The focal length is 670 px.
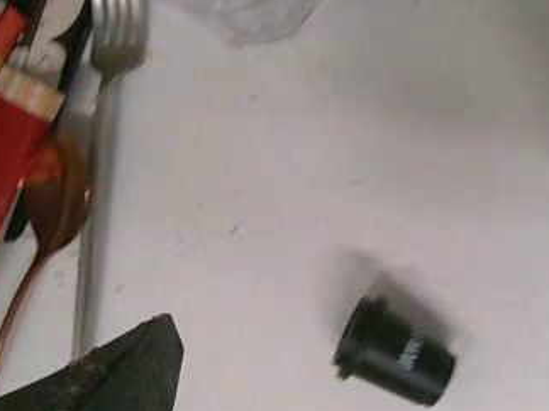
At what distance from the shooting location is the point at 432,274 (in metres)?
0.27

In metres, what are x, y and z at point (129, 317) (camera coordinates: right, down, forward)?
(-0.065, 0.051, 0.304)

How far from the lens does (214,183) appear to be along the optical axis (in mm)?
302

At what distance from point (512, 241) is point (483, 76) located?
0.07 metres

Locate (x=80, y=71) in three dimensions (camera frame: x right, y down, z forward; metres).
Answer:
(-0.090, -0.063, 0.322)

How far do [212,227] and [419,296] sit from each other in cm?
9.6

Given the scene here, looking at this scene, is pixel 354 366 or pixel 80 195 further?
pixel 80 195

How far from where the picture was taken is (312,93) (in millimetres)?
297

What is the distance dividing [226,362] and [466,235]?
0.12m

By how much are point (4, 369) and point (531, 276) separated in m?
0.24

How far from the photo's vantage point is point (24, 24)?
314 mm

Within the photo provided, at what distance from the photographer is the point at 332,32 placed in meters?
0.30

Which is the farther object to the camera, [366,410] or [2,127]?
[2,127]

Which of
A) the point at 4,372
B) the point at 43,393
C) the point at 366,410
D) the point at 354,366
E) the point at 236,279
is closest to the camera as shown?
the point at 43,393

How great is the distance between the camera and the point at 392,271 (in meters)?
0.28

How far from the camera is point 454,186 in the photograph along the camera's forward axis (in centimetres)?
27.7

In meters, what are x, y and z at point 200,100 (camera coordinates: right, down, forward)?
(-0.033, -0.048, 0.309)

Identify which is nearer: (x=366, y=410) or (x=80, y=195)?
(x=366, y=410)

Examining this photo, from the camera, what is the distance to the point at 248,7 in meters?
0.26

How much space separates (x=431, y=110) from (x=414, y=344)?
101 millimetres

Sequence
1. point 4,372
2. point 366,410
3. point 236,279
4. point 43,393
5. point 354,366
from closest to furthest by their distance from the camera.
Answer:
point 43,393
point 354,366
point 366,410
point 236,279
point 4,372

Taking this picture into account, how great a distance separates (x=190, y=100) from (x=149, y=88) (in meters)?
0.02

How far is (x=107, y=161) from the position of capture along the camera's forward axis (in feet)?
1.04
